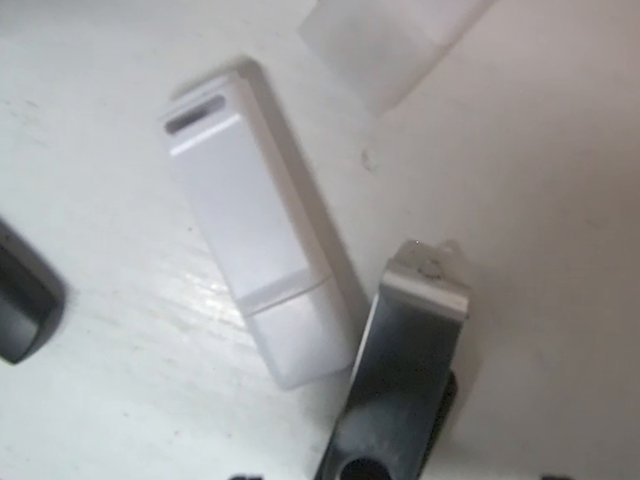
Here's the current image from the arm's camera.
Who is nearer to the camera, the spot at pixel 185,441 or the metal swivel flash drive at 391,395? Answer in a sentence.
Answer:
The metal swivel flash drive at 391,395 sits closer.
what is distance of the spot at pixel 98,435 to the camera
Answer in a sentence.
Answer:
I'd estimate 13.0cm.
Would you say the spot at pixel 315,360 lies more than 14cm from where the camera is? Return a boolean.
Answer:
False
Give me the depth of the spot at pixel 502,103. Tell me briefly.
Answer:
9.4cm or so.
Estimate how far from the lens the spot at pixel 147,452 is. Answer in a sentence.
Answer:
It's roughly 12.9cm from the lens.
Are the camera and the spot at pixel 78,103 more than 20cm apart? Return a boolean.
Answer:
False
